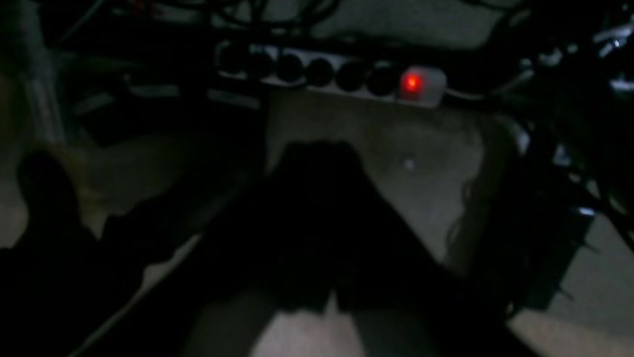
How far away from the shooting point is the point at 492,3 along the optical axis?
0.206m

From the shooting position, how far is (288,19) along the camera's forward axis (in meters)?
0.236

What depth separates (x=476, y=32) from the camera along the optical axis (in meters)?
0.214

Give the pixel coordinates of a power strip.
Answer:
(333, 74)

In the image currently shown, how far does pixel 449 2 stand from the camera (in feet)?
0.697

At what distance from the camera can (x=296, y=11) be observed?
0.233 metres

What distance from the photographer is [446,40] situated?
0.219m

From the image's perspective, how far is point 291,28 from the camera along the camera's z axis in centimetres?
23.7
